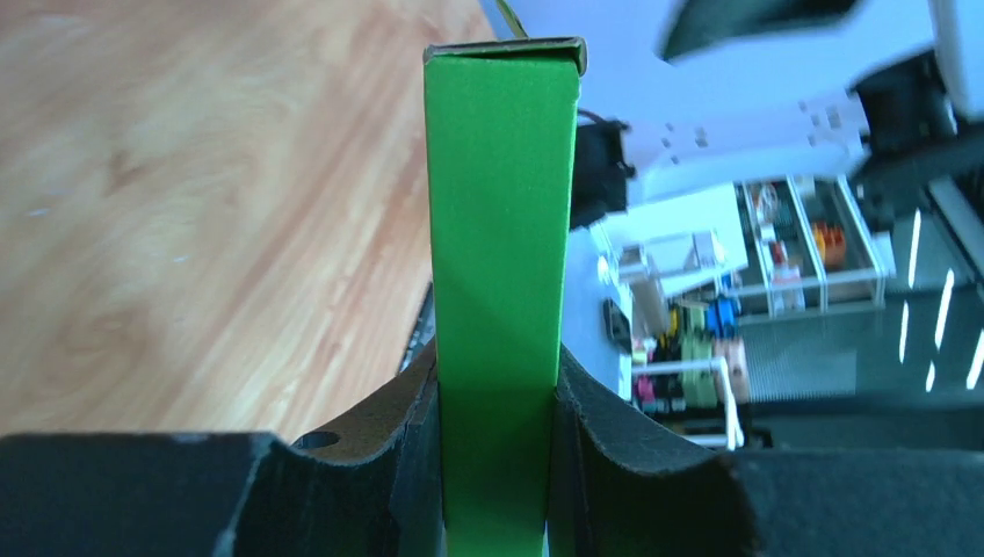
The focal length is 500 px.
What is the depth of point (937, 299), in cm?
307.1
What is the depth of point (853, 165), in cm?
40.7
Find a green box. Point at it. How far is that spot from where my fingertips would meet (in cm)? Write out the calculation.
Where the fingertips would meet: pixel (496, 342), depth ~ 14.9 cm
Green box: pixel (500, 86), depth ~ 7.6 cm
Ahead = object depth - fingertip depth = 7.6 - 14.9 = -7.3 cm
Right of the fingertips ~ 0.1 cm
Down from the fingertips ~ -4.7 cm
Straight-line distance = sqrt(ahead**2 + right**2 + down**2) = sqrt((-7.3)**2 + 0.1**2 + (-4.7)**2) = 8.7 cm
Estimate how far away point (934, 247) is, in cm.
316.2
